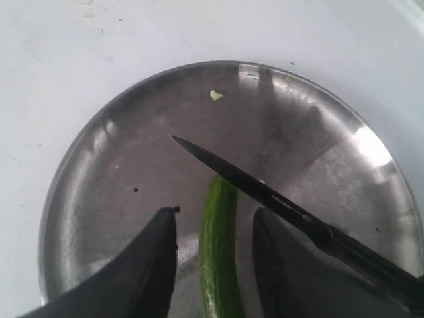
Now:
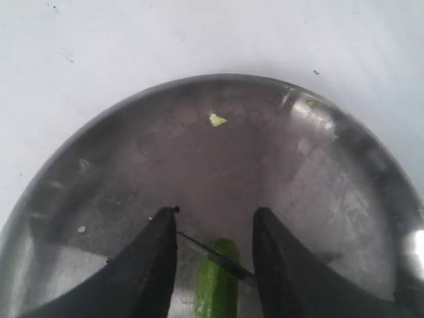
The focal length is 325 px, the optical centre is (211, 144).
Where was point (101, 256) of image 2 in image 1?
[130, 186]
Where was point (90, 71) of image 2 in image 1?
[124, 68]
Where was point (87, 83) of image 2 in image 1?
[122, 76]
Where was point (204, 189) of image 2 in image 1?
[207, 143]
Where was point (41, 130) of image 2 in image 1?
[90, 106]
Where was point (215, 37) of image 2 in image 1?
[214, 44]
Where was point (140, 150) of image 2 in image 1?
[158, 115]
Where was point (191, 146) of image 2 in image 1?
[196, 113]
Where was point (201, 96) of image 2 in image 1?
[203, 78]
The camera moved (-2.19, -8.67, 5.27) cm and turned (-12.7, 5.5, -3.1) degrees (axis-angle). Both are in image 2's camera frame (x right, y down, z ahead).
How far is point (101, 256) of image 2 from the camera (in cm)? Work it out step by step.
Same point in image 1: (130, 186)
Lens distortion: small
Without the rotation = (130, 186) rotated by (12.7, -5.5, 3.1) degrees = (96, 108)
Shift in y = 108 - 256 = -148 px
Pixels from centre = 108 - 144 = -36 px
Depth = (focal length × move down - pixels from centre × move ahead) / shift = (325 × (-8.67) - (-36) × 5.27) / (-148) = (-2817.75 - (-189.72)) / (-148) = -2628.03 / (-148) = 17.8 cm
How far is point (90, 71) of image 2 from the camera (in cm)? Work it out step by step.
Same point in image 1: (124, 68)
Lens distortion: small
Without the rotation = (124, 68) rotated by (12.7, -5.5, 3.1) degrees = (87, -24)
Shift in y = -24 - 71 = -95 px
Pixels from centre = -24 - 144 = -168 px
Depth = (focal length × move down - pixels from centre × move ahead) / shift = (325 × (-8.67) - (-168) × 5.27) / (-95) = (-2817.75 - (-885.36)) / (-95) = -1932.39 / (-95) = 20.3 cm
